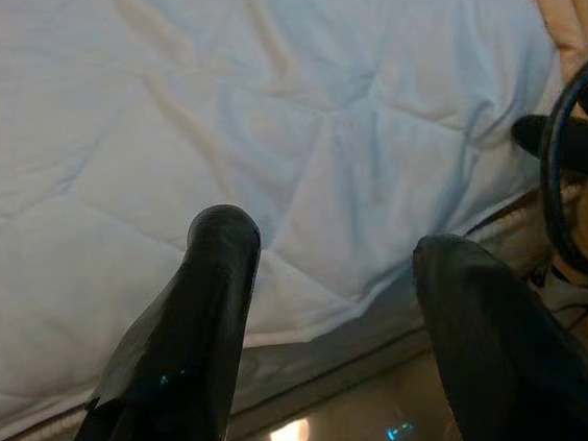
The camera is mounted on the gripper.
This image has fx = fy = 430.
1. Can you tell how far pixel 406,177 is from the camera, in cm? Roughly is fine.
~24 centimeters.
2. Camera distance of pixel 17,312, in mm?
~228 millimeters.
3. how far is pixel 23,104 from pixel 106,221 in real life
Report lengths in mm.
~101 millimeters.
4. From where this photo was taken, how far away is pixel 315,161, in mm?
~239 millimeters.
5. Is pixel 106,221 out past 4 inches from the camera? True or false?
True.
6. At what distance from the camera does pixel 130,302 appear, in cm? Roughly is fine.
~23 centimeters.
